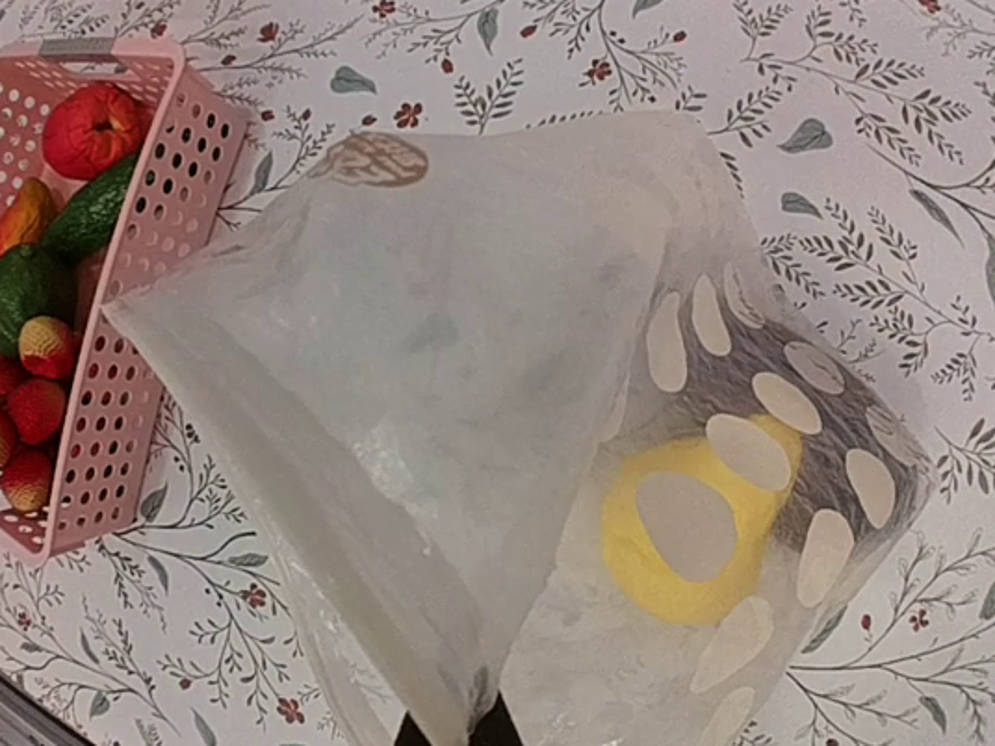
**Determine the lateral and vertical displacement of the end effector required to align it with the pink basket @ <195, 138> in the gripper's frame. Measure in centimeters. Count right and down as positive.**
[-14, -7]

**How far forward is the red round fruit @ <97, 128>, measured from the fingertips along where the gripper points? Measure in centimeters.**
30

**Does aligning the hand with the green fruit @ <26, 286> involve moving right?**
nope

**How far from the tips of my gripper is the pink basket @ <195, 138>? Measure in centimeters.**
32

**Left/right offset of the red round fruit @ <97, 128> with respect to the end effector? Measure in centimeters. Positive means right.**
-22

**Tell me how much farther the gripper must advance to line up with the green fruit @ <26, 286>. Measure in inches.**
10

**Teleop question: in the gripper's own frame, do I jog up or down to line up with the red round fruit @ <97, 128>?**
up

